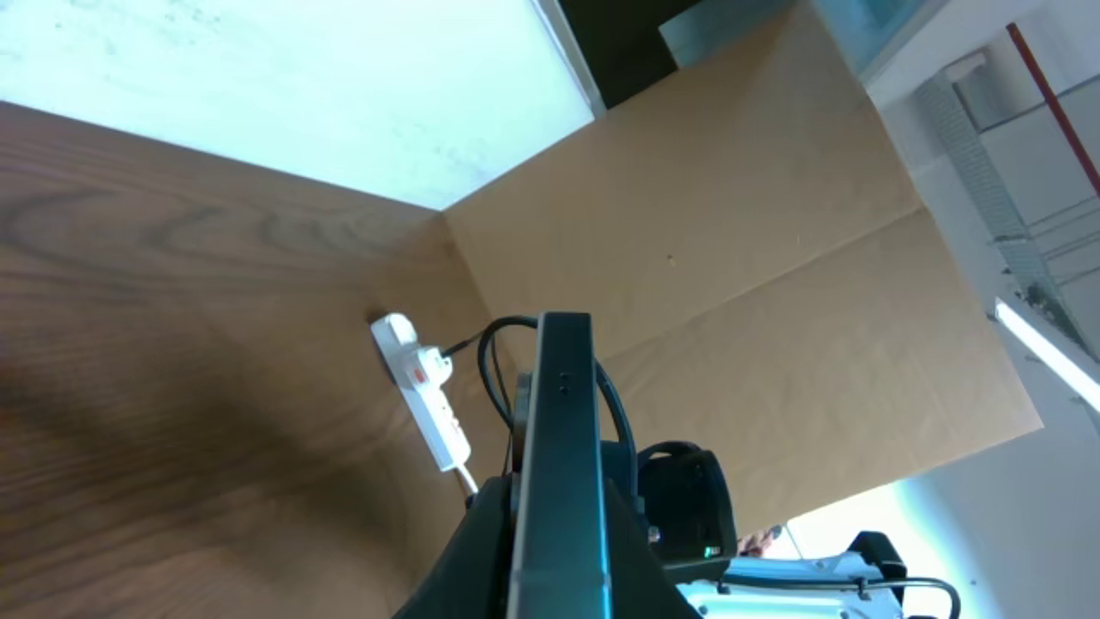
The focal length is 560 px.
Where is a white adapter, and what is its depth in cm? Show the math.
Location: (421, 368)
Edges: (394, 313), (466, 458)
Size in pixels = √((466 − 394)² + (458 − 313)²) = 162 px
Real size ≈ 20.6 cm
Depth = focal length × real size ÷ size in pixels = 560 × 20.6 ÷ 162 = 71.2 cm
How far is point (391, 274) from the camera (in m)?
0.819
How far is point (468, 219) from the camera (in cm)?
111.2
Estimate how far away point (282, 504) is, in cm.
45.6
